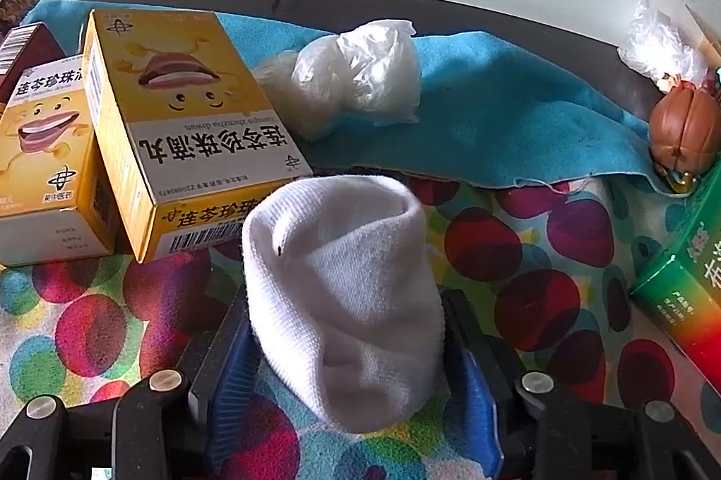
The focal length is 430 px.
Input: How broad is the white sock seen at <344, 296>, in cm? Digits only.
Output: 4
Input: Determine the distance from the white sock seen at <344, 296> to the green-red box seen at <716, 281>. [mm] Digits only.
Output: 120
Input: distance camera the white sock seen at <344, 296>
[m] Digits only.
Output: 0.08
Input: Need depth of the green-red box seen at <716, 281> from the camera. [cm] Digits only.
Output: 10
